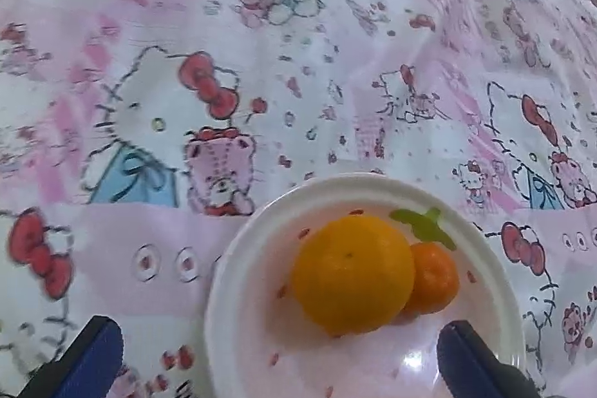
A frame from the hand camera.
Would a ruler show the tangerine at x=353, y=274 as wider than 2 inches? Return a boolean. true
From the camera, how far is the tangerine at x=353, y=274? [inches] 7.5
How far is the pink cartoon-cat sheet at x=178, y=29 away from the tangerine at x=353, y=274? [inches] 9.0
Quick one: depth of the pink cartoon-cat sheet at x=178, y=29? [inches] 11.1
